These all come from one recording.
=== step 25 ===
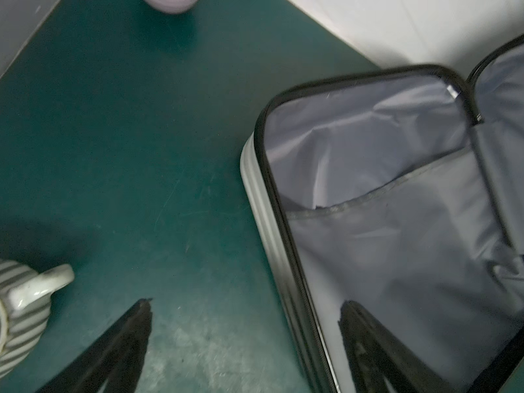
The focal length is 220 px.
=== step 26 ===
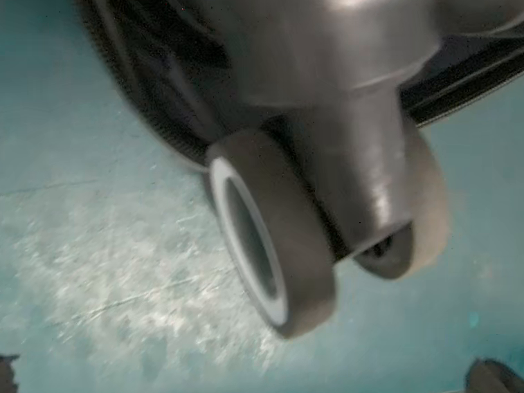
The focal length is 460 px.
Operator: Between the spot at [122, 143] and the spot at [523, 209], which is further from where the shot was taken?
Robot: The spot at [523, 209]
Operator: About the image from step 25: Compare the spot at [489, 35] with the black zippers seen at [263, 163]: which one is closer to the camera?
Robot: The black zippers seen at [263, 163]
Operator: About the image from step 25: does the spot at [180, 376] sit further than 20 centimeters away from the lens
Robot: Yes
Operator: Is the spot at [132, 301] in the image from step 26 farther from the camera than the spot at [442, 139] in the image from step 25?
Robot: No
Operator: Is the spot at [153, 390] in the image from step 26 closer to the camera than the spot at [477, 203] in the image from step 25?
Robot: Yes
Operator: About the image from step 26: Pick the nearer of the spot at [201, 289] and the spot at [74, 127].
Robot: The spot at [74, 127]
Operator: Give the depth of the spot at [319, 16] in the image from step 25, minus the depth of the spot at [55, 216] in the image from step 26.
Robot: 19.5 centimeters
